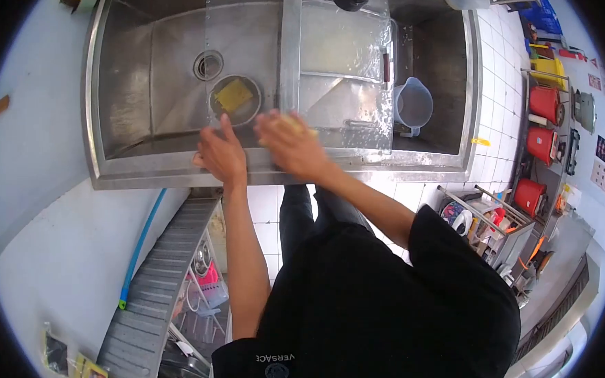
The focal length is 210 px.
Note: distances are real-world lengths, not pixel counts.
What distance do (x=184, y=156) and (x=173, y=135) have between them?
0.38m

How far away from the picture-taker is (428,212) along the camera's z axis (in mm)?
304

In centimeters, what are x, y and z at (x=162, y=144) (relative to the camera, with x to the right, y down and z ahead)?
(-55.0, -17.5, 68.3)

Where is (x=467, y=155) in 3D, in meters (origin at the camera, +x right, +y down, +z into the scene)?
(0.531, -0.108, 0.516)

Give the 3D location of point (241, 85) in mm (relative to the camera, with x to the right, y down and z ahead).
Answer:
(-198, -339, 610)

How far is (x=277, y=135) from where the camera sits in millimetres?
409

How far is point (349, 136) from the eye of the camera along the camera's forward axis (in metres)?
0.46

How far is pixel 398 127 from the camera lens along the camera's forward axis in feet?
2.35

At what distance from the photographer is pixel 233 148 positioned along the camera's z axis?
39.4 cm

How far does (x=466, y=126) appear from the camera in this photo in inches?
18.96

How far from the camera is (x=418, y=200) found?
1.63 m

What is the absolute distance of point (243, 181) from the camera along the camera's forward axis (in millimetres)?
403

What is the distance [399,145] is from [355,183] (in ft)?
1.40

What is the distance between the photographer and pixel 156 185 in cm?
42.9
